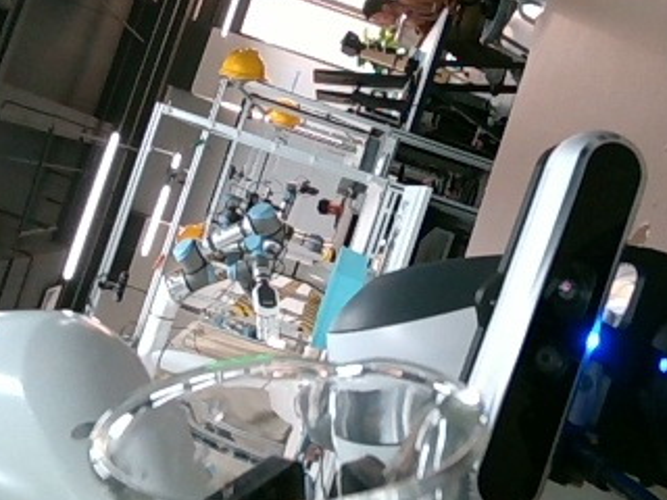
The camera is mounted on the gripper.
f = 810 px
Estimate depth: point (394, 421). Answer in inches. Number only. -> 5.6
Depth reading at point (169, 467), in inches? Number only. -> 5.3
Tell me how far into the scene point (586, 5) sits, measured from the camera. Answer in inches. Number only. -> 41.8
